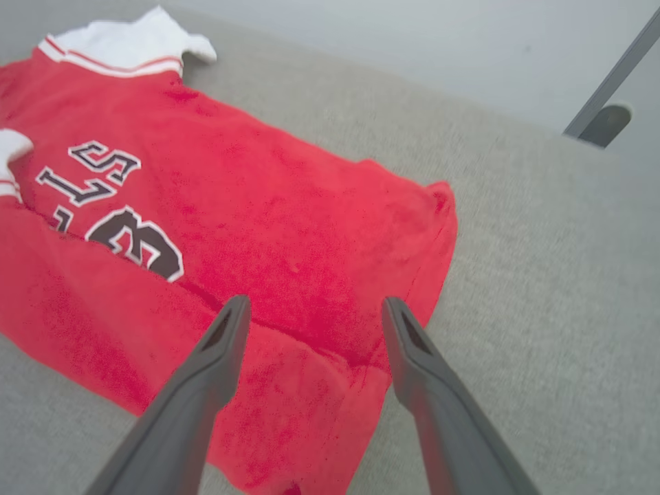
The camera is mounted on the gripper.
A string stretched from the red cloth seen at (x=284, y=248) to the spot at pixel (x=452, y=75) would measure 456 millimeters.
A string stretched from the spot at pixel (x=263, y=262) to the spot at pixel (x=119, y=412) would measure 118 millimeters.
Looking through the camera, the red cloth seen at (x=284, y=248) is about 217 millimeters away.
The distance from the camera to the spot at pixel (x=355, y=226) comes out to 218 millimeters.
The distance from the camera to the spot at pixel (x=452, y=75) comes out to 522 millimeters.
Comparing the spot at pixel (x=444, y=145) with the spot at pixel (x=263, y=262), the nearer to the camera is the spot at pixel (x=263, y=262).
